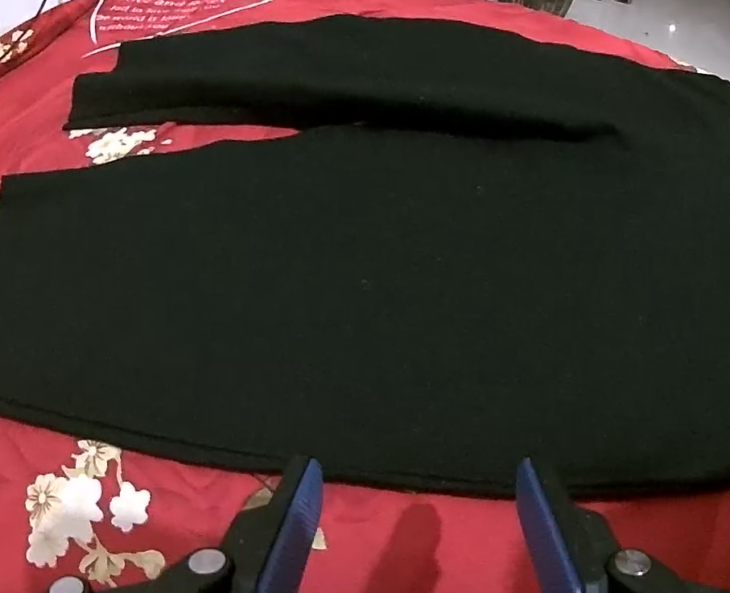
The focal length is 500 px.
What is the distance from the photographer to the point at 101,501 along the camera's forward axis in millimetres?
164

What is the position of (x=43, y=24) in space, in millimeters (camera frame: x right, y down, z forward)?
(-370, -312, 408)

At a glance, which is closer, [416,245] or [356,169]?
[416,245]

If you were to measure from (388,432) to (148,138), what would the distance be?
0.831 ft

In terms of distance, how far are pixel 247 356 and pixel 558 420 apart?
12.4 cm

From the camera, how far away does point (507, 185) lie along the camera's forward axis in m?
0.243

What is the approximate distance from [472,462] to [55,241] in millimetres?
247

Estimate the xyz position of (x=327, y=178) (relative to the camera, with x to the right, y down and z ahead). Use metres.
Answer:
(-0.020, -0.062, 0.255)

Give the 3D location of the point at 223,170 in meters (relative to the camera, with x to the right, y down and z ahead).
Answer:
(-0.080, -0.072, 0.265)

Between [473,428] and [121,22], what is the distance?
530 millimetres

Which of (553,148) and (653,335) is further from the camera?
(553,148)

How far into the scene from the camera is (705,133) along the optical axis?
270 mm

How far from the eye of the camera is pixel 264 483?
170mm

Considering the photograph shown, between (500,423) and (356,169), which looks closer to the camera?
(500,423)

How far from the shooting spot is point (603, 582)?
6.4 cm

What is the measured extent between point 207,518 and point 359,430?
0.066m

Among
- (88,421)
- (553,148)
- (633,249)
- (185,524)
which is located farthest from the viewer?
(553,148)

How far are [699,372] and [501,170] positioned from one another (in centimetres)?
14.3

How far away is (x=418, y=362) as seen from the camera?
0.189m

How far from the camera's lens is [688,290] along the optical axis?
198mm

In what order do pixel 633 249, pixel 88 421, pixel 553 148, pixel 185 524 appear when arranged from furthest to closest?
pixel 553 148 > pixel 633 249 > pixel 88 421 > pixel 185 524

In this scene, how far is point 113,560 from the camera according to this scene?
150 mm

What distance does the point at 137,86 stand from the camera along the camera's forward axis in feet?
1.021
